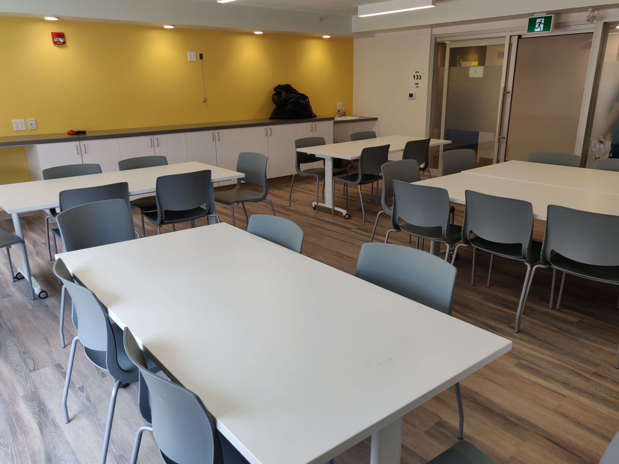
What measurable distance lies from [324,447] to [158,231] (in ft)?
10.3

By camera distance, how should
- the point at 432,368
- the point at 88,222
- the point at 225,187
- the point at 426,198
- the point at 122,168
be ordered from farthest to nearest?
1. the point at 225,187
2. the point at 122,168
3. the point at 426,198
4. the point at 88,222
5. the point at 432,368

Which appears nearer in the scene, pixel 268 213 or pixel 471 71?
pixel 268 213

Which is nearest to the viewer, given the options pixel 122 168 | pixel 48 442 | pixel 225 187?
pixel 48 442

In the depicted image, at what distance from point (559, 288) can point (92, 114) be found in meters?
5.49

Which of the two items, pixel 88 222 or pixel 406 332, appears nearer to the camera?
pixel 406 332

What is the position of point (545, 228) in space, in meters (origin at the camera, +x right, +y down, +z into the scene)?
(1.43, -0.02, 2.78)

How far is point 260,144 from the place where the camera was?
6.67 m

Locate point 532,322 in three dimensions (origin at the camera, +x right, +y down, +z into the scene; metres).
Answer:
(1.41, 0.58, 2.89)

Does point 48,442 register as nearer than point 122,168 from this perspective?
Yes

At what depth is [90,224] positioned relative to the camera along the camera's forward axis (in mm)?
2588

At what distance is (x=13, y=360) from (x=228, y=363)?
6.50ft

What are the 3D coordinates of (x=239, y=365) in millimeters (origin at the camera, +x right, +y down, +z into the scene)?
(-194, 371, 1263)

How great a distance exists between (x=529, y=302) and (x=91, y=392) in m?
2.78

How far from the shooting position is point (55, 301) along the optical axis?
129 inches

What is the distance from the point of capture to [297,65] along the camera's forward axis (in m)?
7.43

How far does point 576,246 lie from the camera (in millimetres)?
2428

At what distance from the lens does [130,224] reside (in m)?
2.74

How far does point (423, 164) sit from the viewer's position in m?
5.76

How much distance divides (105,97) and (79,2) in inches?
46.2

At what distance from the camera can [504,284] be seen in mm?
3458

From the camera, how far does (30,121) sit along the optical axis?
5.35 meters

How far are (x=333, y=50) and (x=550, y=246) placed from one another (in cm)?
624
